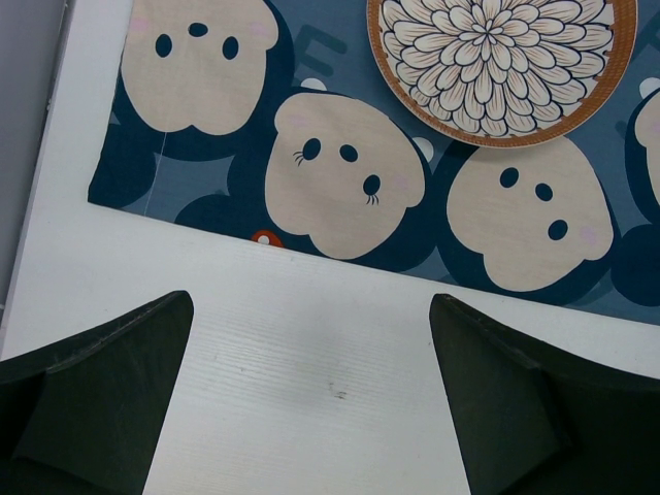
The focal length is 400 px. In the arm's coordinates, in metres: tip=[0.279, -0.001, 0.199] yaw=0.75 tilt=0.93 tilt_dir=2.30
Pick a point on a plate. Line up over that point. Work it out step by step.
Plate: pixel (496, 72)
Going straight down, the gripper lands at: (312, 284)
Offset right in the image ≈ 0.150 m
Offset up in the image ≈ 0.174 m
Image right, in the arm's axes = (cos(yaw), sin(yaw)) = (cos(0.75), sin(0.75)) = (0.732, 0.682)
Image up, in the arm's axes = (-sin(yaw), cos(yaw)) = (-0.682, 0.732)
Move = offset right · image right + offset up · image up = 0.150 · (0.732, 0.682) + 0.174 · (-0.682, 0.732) = (-0.009, 0.230) m
Target = tip + move = (0.279, -0.001) + (-0.009, 0.230) = (0.270, 0.229) m
Distance to move = √((-0.009)² + 0.230²) = 0.230 m
Already lined up (within 0.02 m)? 0.230 ≥ 0.02, so no
